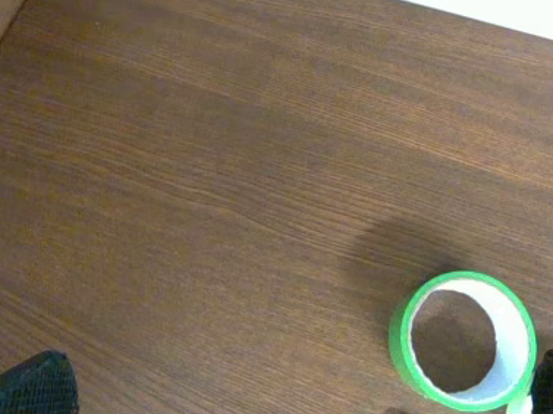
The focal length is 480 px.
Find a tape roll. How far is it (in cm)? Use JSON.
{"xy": [506, 379], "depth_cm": 32.0}
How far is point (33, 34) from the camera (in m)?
0.447
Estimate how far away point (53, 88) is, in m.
0.429
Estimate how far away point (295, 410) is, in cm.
34.7
